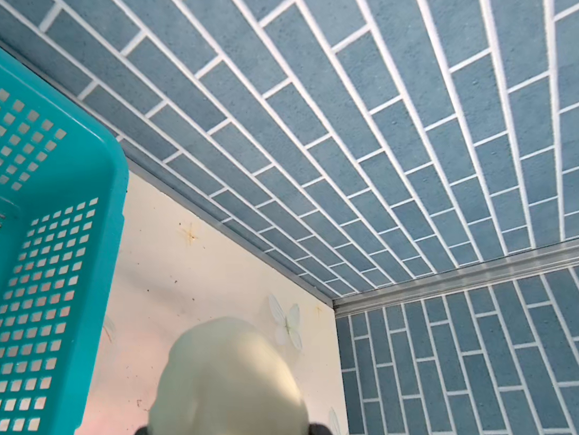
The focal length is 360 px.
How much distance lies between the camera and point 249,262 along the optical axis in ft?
1.92

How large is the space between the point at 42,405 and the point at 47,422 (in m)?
0.03

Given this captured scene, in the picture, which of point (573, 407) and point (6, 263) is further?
point (573, 407)

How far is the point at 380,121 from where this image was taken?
1.451 ft

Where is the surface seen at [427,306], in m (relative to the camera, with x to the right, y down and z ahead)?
(0.281, 0.180, 0.806)

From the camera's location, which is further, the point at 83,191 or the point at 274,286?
the point at 274,286

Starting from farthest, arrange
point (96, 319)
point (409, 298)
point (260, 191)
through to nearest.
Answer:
point (409, 298)
point (260, 191)
point (96, 319)

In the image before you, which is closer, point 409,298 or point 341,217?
point 341,217

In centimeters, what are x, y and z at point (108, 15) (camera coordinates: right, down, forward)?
(-16.6, -17.1, 30.8)

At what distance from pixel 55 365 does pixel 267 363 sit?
0.595ft

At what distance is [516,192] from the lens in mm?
582

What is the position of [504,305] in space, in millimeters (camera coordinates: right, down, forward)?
(391, 157, 741)

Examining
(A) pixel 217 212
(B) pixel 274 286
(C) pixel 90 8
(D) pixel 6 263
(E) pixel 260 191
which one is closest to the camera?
(D) pixel 6 263

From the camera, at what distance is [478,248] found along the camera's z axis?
717 mm

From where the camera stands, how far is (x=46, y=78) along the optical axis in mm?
345

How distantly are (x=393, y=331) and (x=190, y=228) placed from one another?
540 millimetres

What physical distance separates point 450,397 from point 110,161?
72.4cm

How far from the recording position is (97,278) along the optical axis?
22.3 cm

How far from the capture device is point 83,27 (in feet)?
1.03

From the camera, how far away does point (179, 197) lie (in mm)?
492

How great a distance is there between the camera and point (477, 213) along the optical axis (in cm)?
61.7

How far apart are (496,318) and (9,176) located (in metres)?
0.80

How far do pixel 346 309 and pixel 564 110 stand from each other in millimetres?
552
